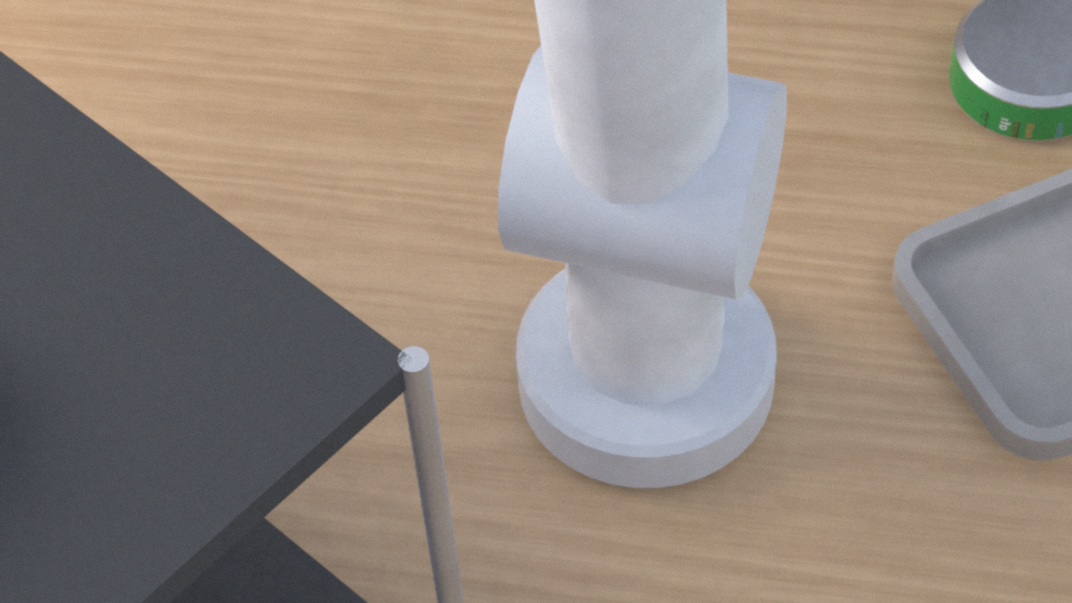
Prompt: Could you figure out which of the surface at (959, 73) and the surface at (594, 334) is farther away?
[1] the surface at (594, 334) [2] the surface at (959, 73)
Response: [2]

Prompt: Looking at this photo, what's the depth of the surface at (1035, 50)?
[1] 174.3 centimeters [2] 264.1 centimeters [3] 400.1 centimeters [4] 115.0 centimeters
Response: [4]

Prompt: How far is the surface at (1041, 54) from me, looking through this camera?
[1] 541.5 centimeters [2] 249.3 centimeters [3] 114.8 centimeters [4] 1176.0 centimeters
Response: [3]

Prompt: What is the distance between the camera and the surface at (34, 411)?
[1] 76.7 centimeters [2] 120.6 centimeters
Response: [1]

